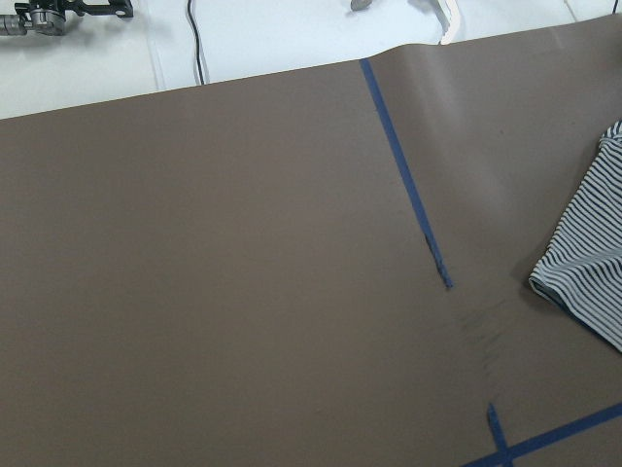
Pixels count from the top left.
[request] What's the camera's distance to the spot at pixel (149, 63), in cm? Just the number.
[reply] 54.1
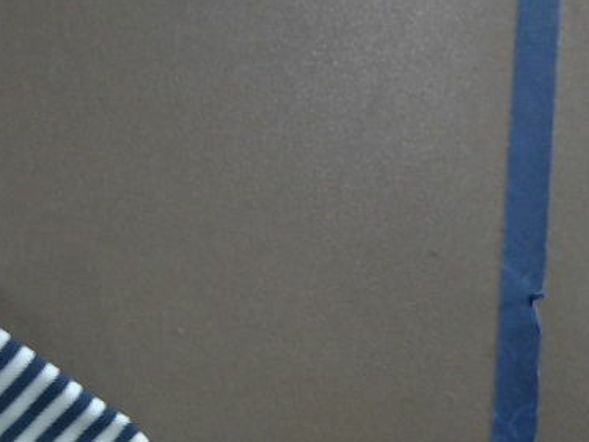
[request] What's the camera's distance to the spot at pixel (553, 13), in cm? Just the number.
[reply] 17.7
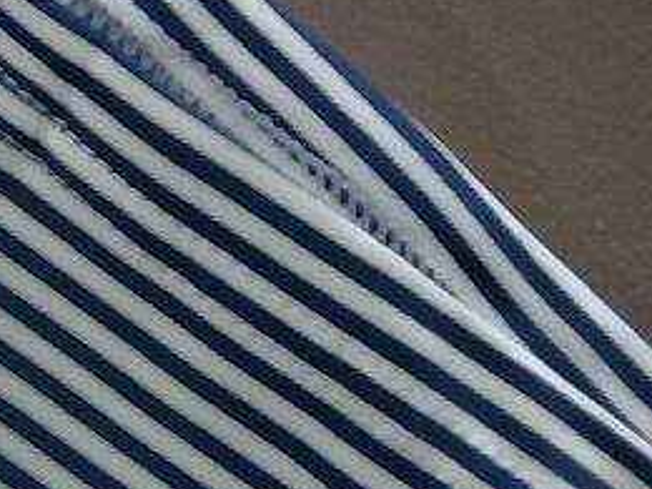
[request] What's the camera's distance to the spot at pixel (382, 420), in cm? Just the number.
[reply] 16.4
